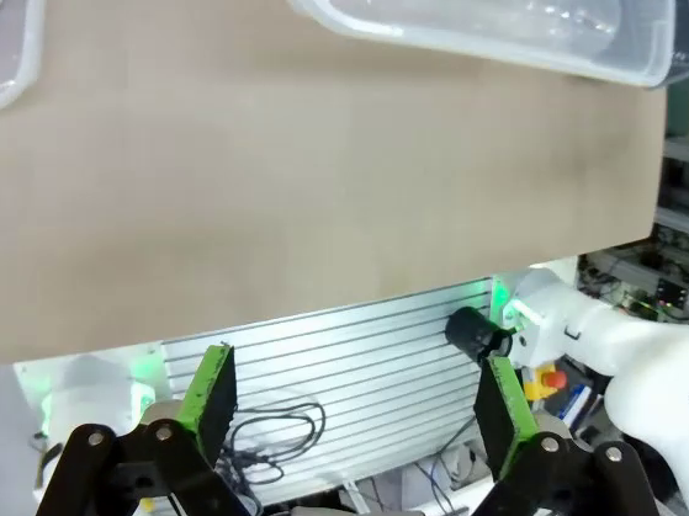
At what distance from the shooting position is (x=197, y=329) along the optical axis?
1.576 feet

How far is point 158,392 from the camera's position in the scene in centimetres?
61.7

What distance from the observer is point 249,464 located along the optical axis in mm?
730

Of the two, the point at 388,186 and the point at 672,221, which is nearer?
the point at 388,186

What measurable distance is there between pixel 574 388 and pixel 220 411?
1872mm

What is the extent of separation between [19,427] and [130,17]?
1.43 m

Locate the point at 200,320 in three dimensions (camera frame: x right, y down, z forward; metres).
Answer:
(-0.161, 0.071, 0.479)

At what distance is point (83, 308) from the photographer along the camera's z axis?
42.3 centimetres

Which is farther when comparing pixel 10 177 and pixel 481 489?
pixel 481 489

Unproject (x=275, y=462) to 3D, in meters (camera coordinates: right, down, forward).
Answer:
(-0.125, 0.376, 0.757)

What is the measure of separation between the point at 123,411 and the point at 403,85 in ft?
1.78

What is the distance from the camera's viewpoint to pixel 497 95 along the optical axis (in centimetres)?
52.6

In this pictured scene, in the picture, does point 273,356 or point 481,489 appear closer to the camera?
point 273,356

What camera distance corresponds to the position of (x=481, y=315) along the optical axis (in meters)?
0.78

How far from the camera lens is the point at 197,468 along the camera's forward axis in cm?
8.3

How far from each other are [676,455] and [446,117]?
1.938ft

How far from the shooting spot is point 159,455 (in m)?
0.09
